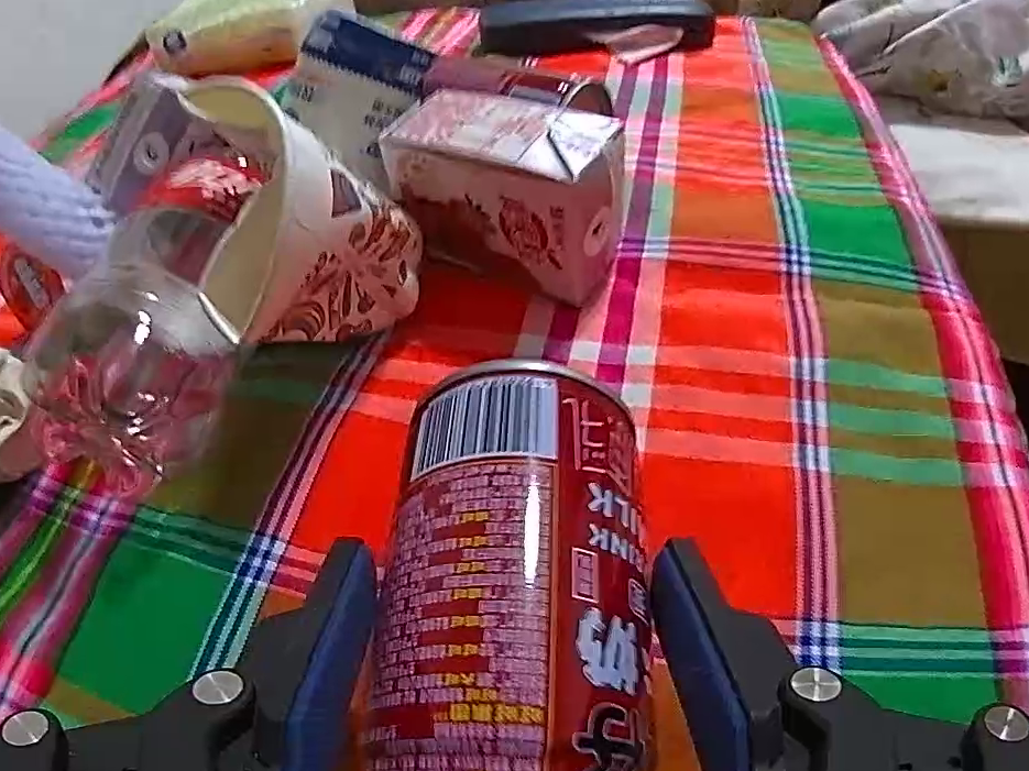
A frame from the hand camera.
Work out the camera-relative left/right, up/down and forward/back move that takes the red drink can seen at (507, 704) to the spot where the red carton seen at (513, 187) is.
(a) right: 2 millimeters, then down: 102 millimeters, then forward: 105 millimeters
(b) right: 2 millimeters, then up: 102 millimeters, then forward: 105 millimeters
(b) right: 2 millimeters, then up: 102 millimeters, then forward: 105 millimeters
Is the red carton seen at (513, 187) narrow enough to fit between fingers with a 60 millimeters opening?
(a) No
(b) Yes
(a) No
